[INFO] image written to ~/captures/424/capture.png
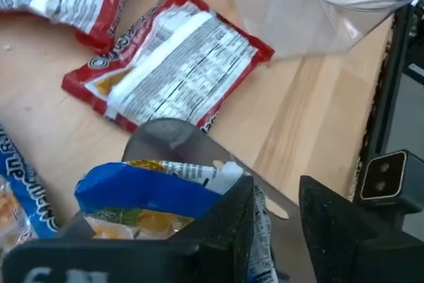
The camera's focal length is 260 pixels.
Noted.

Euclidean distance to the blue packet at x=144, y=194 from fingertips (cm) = 5.1
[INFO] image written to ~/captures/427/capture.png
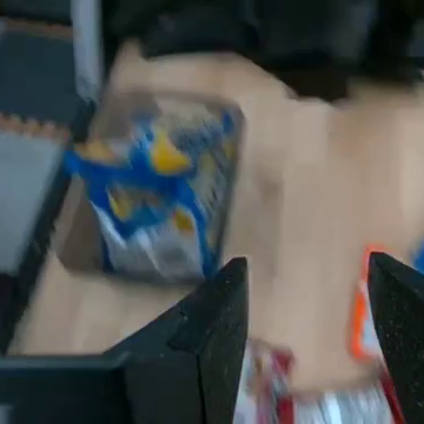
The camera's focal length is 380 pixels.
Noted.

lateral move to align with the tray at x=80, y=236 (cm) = 21.5 to the left
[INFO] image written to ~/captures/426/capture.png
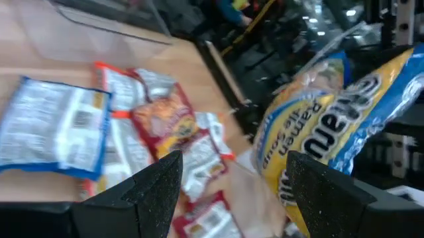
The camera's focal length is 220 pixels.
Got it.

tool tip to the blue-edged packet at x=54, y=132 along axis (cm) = 13.3
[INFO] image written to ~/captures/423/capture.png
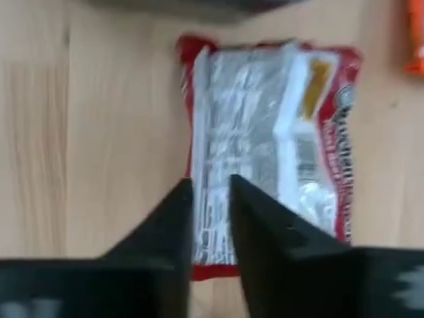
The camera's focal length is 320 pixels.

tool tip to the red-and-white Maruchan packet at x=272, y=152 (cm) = 7.2
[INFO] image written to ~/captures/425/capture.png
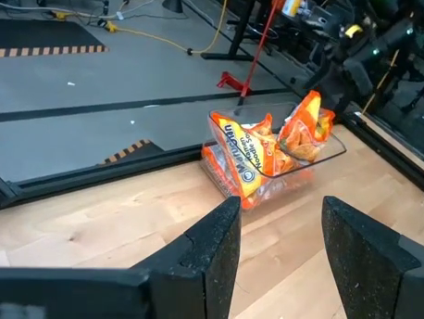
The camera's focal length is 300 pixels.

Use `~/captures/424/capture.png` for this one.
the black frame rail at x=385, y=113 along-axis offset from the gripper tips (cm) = 19.9
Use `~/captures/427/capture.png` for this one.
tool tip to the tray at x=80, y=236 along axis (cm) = 27.9
